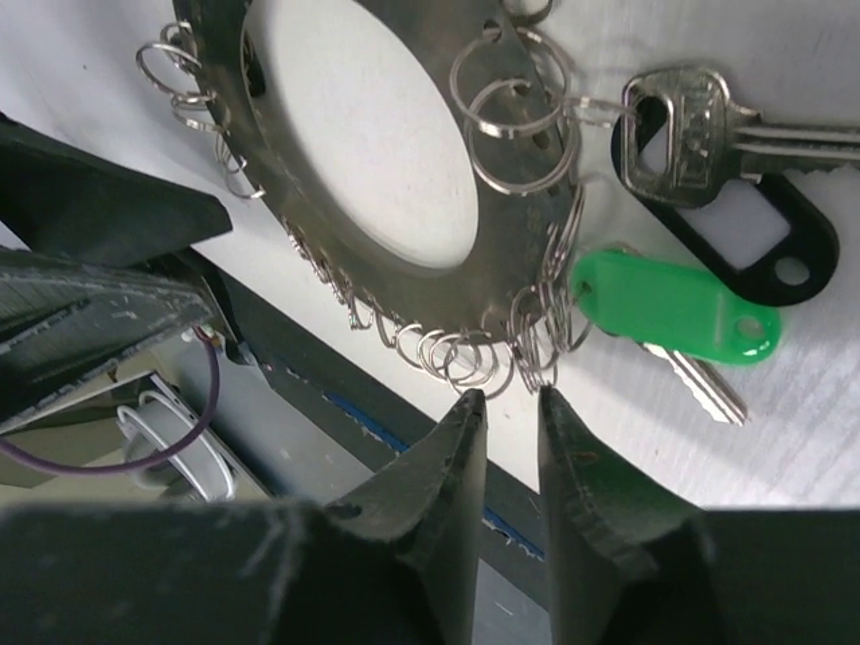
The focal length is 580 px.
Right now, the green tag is 4.6 cm from the gripper tips.
